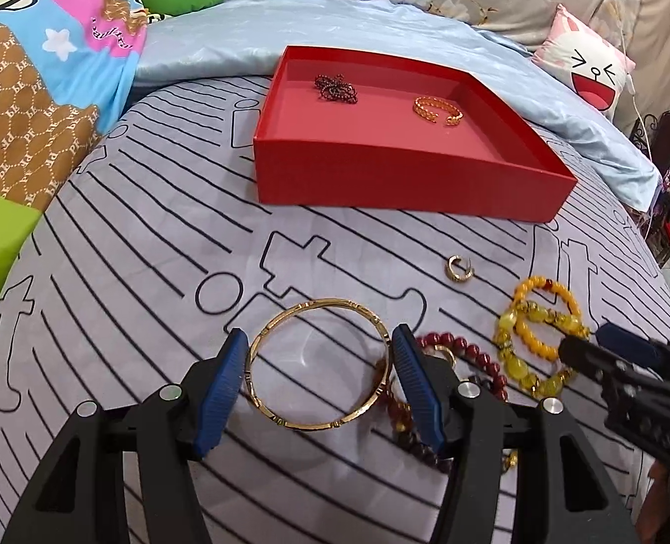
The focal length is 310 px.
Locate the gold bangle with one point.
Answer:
(317, 367)

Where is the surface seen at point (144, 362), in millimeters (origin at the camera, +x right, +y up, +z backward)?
(-91, -46, -122)

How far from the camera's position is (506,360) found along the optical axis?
145 mm

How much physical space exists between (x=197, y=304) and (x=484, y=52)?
2.806 ft

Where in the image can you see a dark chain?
[335, 88]

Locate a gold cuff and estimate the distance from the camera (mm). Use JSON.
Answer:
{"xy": [437, 110], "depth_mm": 317}

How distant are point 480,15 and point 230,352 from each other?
1333mm

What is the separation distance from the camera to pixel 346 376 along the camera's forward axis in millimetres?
135

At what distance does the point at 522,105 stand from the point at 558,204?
0.276 m

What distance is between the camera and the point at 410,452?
4.56 inches

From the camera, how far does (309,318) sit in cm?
15.0

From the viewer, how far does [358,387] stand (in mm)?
133

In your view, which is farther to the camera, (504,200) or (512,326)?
(504,200)

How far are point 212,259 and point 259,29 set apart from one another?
1.517ft

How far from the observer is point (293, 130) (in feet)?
0.809

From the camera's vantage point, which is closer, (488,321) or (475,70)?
(488,321)

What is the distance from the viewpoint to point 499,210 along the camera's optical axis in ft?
0.667

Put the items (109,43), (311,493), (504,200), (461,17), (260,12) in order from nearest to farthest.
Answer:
(311,493) < (504,200) < (109,43) < (260,12) < (461,17)

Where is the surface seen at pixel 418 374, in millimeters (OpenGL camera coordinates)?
(26, -32, -87)

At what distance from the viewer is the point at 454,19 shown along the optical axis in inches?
31.25
